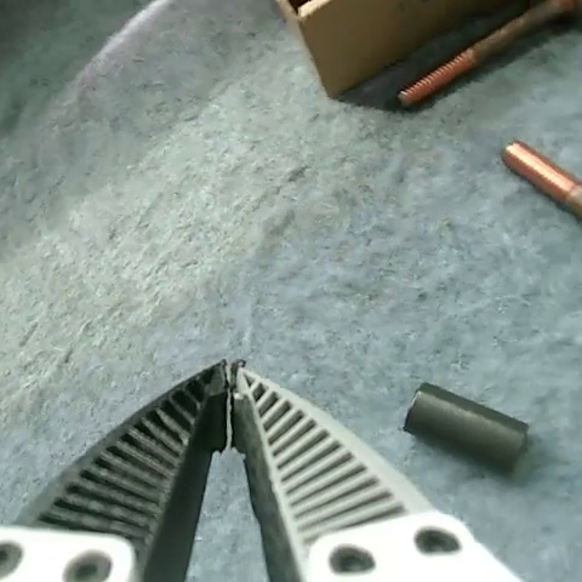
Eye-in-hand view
I'm curious how wide the loose black sleeve located at x=466, y=427 is. Report lengths in centimetres.
=> 1.6 centimeters, roughly.
Where along the depth axis is the loose black sleeve located at x=466, y=427, counting from the camera? Report lengths in centimetres.
=> Somewhere near 17.0 centimeters.
